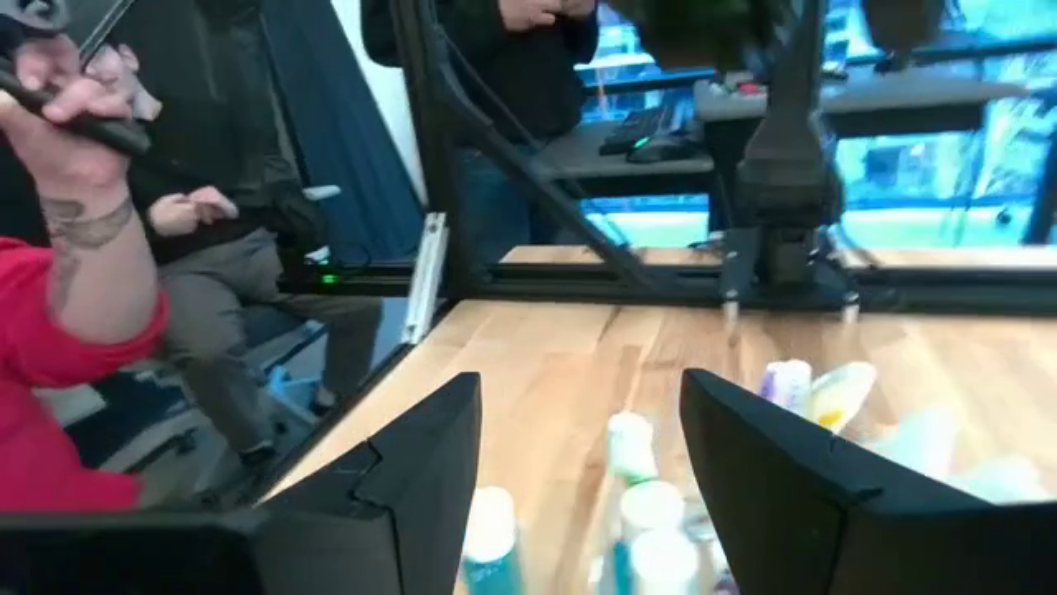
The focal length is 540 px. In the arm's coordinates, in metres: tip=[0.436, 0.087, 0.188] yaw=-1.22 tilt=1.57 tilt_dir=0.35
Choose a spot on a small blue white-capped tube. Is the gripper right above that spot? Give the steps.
Small blue white-capped tube: pixel (666, 556)
Spot straight below the gripper: below the image
Gap right in the image ~ 0.022 m
Gap up in the image ~ 0.046 m
Image right, in the arm's axes = (cos(yaw), sin(yaw)) = (cos(-1.22), sin(-1.22)) = (0.344, -0.939)
Image up, in the arm's axes = (-sin(yaw), cos(yaw)) = (0.939, 0.344)
Move = gap right * image right + gap up * image up = 0.022 * (0.344, -0.939) + 0.046 * (0.939, 0.344) = (0.051, -0.005) m
Target = tip + move = (0.436, 0.087) + (0.051, -0.005) = (0.487, 0.082) m
Distance to move = sqrt(0.051**2 + (-0.005)**2) = 0.051 m
Lined up (within 0.02 m)? 0.051 >= 0.02, so no
